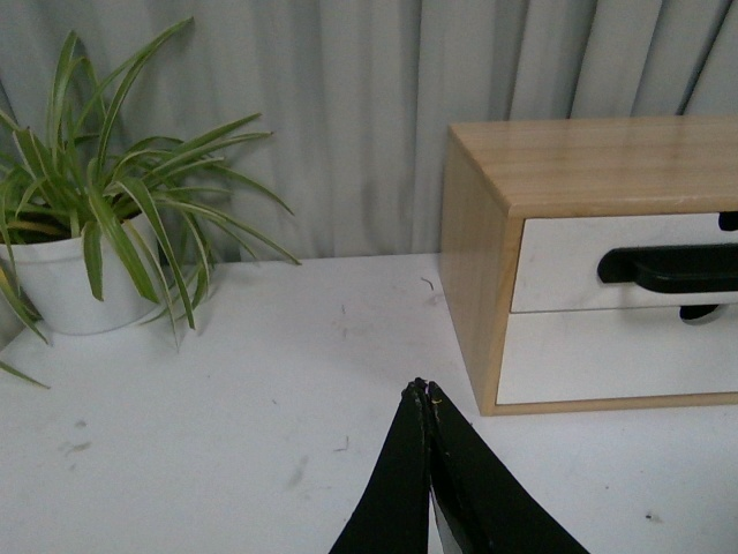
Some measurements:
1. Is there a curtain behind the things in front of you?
Yes, a pale grey curtain hangs across the background.
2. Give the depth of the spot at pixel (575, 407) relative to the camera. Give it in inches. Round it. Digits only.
17
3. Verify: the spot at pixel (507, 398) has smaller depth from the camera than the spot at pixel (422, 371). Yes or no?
yes
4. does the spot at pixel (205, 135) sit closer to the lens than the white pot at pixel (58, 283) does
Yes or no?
no
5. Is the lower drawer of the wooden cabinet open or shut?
Shut.
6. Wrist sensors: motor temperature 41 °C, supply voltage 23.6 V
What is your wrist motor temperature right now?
41 °C.
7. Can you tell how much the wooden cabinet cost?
No, I can't tell its price from what I see.
